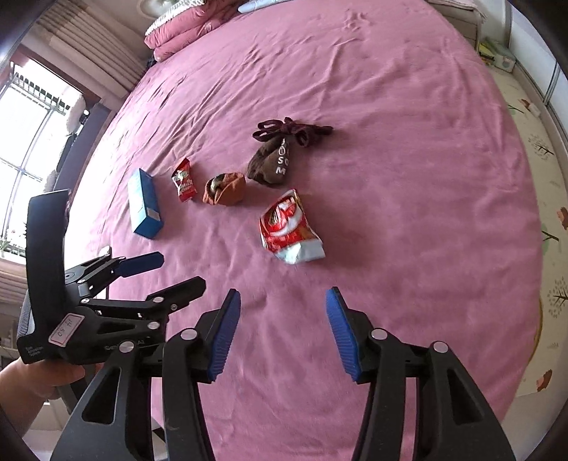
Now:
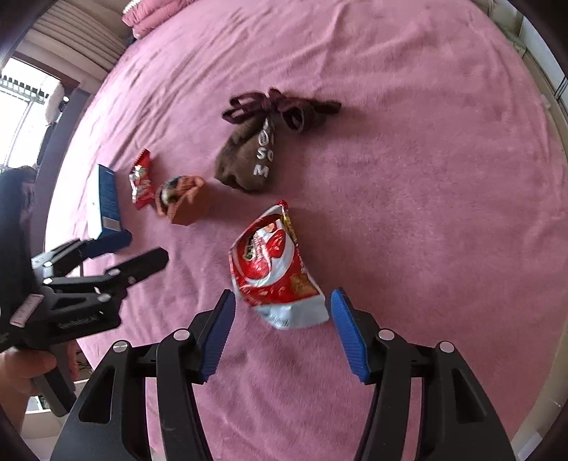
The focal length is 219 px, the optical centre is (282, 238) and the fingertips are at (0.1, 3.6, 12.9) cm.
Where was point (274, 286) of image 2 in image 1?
[289, 233]
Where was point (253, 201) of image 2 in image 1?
[274, 191]
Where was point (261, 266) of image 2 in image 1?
[281, 224]
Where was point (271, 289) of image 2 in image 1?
[287, 235]
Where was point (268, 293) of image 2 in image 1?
[286, 238]
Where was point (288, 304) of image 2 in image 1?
[299, 242]
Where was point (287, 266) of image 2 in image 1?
[297, 222]
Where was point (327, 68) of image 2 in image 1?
[324, 103]
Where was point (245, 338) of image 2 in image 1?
[266, 283]
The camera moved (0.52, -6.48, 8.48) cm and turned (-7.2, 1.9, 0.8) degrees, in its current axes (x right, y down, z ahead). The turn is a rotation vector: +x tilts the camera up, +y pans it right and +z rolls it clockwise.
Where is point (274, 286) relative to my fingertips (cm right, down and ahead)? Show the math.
Match in image 1: (289, 233)
Lens distortion: small
With the camera's turn undone = (289, 233) rotated by (7.2, -1.9, -0.8) degrees = (281, 205)
Shift in y = 205 - 286 = -81 px
Pixels from centre = 205 - 238 = -33 px
Depth = (focal length * move down - pixels from centre * move ahead) / shift = (219 * (-6.48) - (-33) * 8.48) / (-81) = (-1419.12 - (-279.84)) / (-81) = -1139.28 / (-81) = 14.1 cm
Right of the camera = (x - centre x) * depth / focal length = (274 - 282) * 14.1 / 219 = -0.5 cm
Down from the camera = (y - centre y) * depth / focal length = (286 - 238) * 14.1 / 219 = 3.1 cm
From the fingertips = (right, down, depth) - fingertips = (-0.5, 3.1, 14.1) - (0.1, 3.6, 12.9) = (-0.6, -0.5, 1.2) cm
Would closing now pinch that exact spot? maybe
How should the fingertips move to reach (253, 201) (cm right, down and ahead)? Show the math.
Match in image 1: (274, 191)
Lens distortion: small
With the camera's turn undone = (274, 191) rotated by (7.2, -1.9, -0.8) degrees = (265, 161)
Shift in y = 161 - 201 = -40 px
Pixels from centre = 161 - 238 = -77 px
Depth = (focal length * move down - pixels from centre * move ahead) / shift = (219 * (-6.48) - (-77) * 8.48) / (-40) = (-1419.12 - (-652.96)) / (-40) = -766.16 / (-40) = 19.2 cm
Right of the camera = (x - centre x) * depth / focal length = (253 - 282) * 19.2 / 219 = -2.5 cm
Down from the camera = (y - centre y) * depth / focal length = (201 - 238) * 19.2 / 219 = -3.2 cm
From the fingertips = (right, down, depth) - fingertips = (-2.5, -3.2, 19.2) - (0.1, 3.6, 12.9) = (-2.6, -6.8, 6.3) cm
Would closing now pinch that exact spot? no
